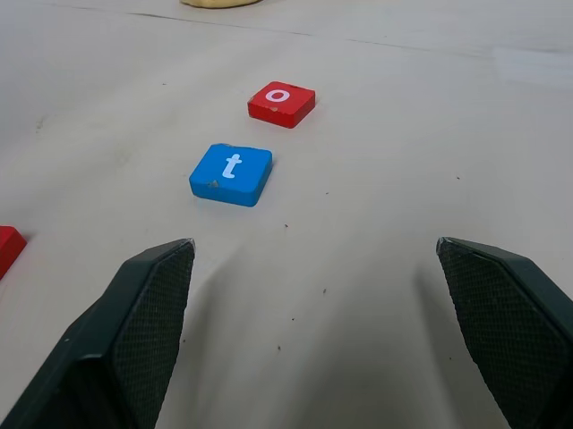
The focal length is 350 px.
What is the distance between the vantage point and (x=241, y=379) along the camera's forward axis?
10.2cm

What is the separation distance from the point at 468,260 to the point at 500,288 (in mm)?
13

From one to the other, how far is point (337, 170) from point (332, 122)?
42 mm

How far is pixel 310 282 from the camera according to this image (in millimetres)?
123

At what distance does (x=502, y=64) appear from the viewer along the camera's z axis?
23.9 centimetres

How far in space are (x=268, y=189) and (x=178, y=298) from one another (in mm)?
80

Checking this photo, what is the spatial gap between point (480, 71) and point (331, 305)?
0.679 feet

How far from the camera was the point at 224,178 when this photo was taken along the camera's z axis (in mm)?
149

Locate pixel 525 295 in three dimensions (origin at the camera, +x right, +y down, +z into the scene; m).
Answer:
(0.046, 0.015, 0.066)

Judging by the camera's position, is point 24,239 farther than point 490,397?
Yes

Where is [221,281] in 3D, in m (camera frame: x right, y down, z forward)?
(-0.021, 0.023, 0.125)

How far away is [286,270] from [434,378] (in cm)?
5.6

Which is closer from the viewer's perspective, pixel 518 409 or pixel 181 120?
pixel 518 409

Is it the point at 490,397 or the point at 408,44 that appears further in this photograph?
the point at 408,44

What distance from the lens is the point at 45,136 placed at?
19.4 cm

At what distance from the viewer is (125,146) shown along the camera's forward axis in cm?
18.4

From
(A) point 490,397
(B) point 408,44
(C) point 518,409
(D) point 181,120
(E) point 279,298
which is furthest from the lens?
(B) point 408,44

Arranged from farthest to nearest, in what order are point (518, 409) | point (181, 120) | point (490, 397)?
1. point (181, 120)
2. point (490, 397)
3. point (518, 409)

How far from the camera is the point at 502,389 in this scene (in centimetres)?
7.2

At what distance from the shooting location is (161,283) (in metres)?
0.08

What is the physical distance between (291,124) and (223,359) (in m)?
0.13

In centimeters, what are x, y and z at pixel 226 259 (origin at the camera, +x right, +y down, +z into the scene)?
(-2.0, 1.7, 13.1)

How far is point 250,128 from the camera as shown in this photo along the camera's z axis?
0.631ft
